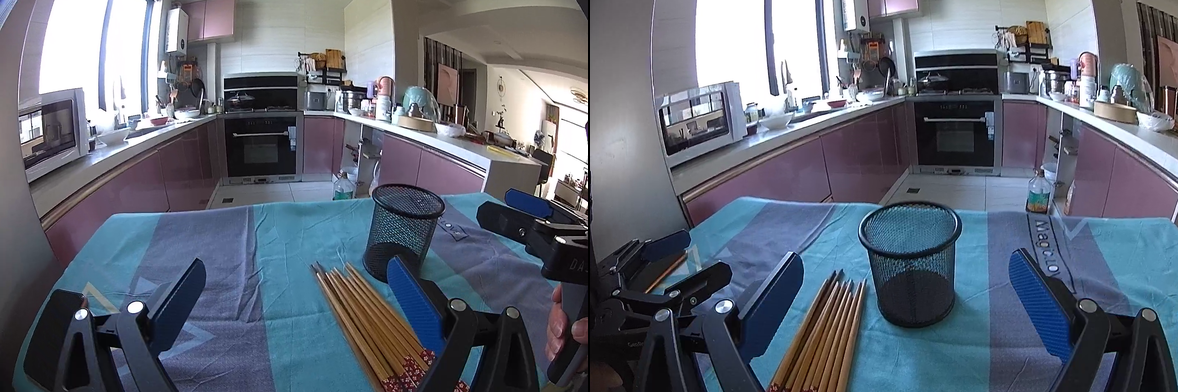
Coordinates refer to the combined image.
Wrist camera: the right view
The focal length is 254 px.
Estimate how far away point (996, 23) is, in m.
2.230
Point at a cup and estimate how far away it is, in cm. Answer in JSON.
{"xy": [912, 261], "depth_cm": 18.3}
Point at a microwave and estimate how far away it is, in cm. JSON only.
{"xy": [701, 123], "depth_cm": 66.9}
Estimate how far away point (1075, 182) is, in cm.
113.5
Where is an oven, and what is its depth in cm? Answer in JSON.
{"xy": [955, 133], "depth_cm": 233.5}
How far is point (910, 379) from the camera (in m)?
0.162
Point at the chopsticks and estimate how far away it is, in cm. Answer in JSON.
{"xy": [825, 336], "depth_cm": 20.4}
